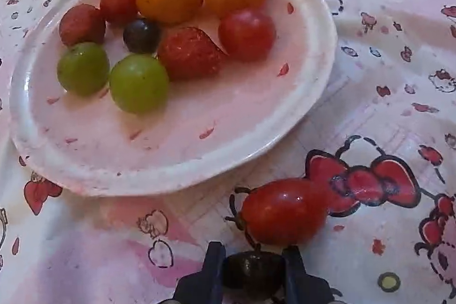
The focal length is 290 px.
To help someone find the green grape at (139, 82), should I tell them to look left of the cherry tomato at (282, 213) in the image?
yes
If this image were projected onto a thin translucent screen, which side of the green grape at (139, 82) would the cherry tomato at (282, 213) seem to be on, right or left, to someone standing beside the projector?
right
